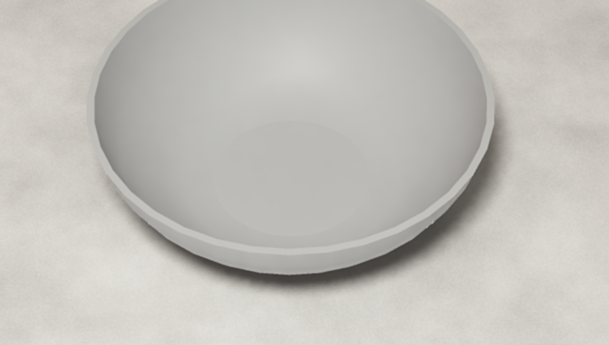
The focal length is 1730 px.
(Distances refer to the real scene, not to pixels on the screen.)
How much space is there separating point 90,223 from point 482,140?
16.4 cm

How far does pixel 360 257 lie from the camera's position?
2.112 feet

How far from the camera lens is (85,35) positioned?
784 mm

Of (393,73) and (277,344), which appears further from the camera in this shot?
(393,73)

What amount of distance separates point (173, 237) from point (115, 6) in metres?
0.184

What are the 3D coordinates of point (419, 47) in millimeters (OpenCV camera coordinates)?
(49, -53, 730)

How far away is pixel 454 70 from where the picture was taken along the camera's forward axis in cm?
71.5

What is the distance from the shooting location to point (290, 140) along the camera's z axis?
734 mm

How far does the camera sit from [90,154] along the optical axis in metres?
0.734

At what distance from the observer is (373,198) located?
71.1 centimetres

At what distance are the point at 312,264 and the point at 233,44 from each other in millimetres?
143

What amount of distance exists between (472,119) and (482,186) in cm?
3.7

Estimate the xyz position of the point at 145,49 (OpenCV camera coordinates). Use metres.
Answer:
(-0.067, -0.051, 0.723)

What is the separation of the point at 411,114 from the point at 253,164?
7.0cm

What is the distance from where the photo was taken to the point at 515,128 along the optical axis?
744 mm

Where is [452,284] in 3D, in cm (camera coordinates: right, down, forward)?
(5.9, 4.4, 68.6)

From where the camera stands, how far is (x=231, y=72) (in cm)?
74.6

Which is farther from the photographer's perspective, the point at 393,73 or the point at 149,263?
the point at 393,73

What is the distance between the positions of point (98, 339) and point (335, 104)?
0.153m

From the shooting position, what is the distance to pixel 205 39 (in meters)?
0.741
